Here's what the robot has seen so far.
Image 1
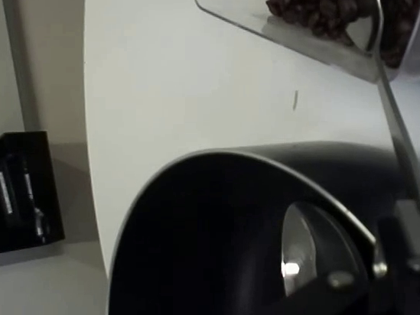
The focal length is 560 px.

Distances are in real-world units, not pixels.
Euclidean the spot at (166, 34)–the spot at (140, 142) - 102 millimetres
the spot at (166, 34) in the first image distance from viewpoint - 469 millimetres
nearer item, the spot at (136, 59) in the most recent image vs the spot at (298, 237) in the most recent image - the spot at (298, 237) in the most recent image
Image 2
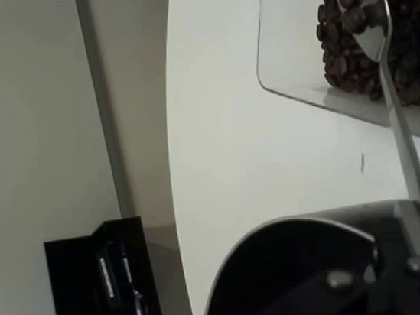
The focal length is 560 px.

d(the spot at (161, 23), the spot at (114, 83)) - 247 millimetres
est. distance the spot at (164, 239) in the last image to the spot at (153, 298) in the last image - 209 millimetres
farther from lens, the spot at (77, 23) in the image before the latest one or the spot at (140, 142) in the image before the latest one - the spot at (77, 23) in the image before the latest one
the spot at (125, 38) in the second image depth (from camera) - 1560 millimetres
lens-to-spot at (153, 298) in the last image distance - 1172 millimetres
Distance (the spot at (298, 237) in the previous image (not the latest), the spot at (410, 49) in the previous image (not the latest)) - 164 millimetres
